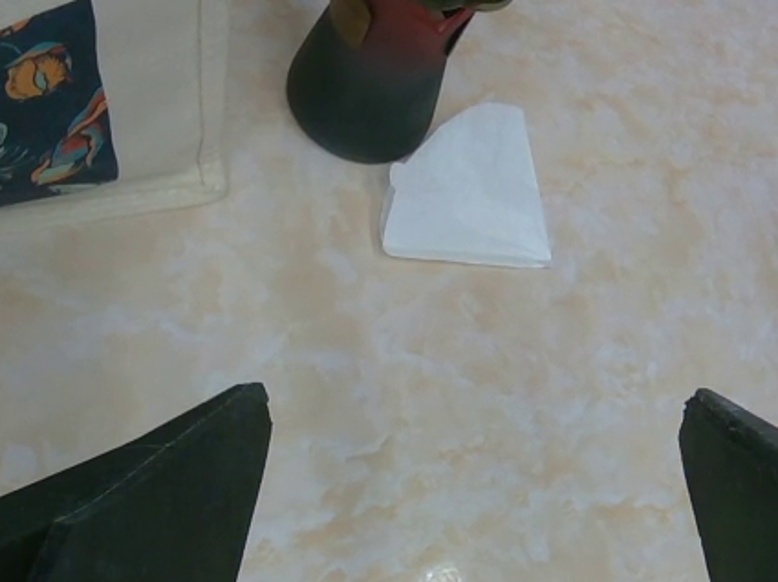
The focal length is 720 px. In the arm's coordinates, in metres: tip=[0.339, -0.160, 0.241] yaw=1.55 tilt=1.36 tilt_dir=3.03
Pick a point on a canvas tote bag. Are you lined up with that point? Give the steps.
Canvas tote bag: at (50, 8)
Going straight down, the gripper lands at: (283, 555)
Error right in the picture ≈ -0.117 m
Error up in the picture ≈ 0.136 m
Picture right, in the arm's axes = (cos(yaw), sin(yaw)) = (cos(1.55), sin(1.55)) = (0.021, 1.000)
Picture up, in the arm's axes = (-sin(yaw), cos(yaw)) = (-1.000, 0.021)
Move = error right · picture right + error up · picture up = -0.117 · (0.021, 1.000) + 0.136 · (-1.000, 0.021) = (-0.138, -0.114) m
Target = tip + move = (0.339, -0.160) + (-0.138, -0.114) = (0.201, -0.274) m
Distance to move = √((-0.138)² + (-0.114)²) = 0.179 m
Lined up (within 0.02 m)? 0.179 ≥ 0.02, so no
